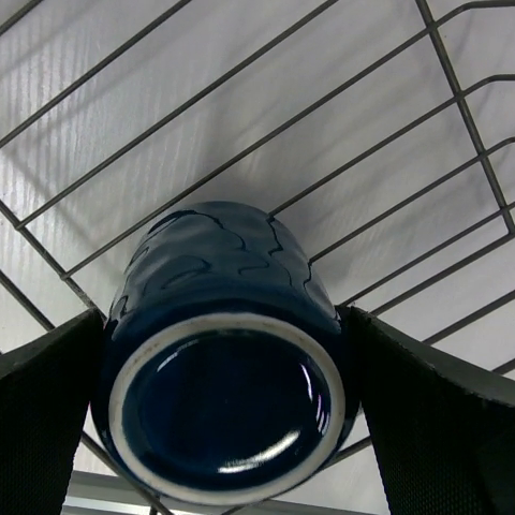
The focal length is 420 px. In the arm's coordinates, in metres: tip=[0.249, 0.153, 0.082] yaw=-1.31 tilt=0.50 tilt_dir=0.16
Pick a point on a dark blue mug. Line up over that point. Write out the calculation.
Dark blue mug: at (225, 401)
Going straight down, the gripper lands at: (222, 317)
Offset right in the picture ≈ -0.001 m
Offset up in the picture ≈ -0.007 m
Picture right, in the arm's axes = (cos(yaw), sin(yaw)) = (cos(-1.31), sin(-1.31)) = (0.258, -0.966)
Picture up, in the arm's axes = (-sin(yaw), cos(yaw)) = (0.966, 0.258)
Move = offset right * picture right + offset up * picture up = -0.001 * (0.258, -0.966) + (-0.007) * (0.966, 0.258) = (-0.007, -0.001) m
New position = tip + move = (0.249, 0.153) + (-0.007, -0.001) = (0.242, 0.152) m
Length of the move = sqrt((-0.007)^2 + (-0.001)^2) = 0.007 m
Lined up to begin with (within 0.02 m)? 0.007 < 0.02, so yes
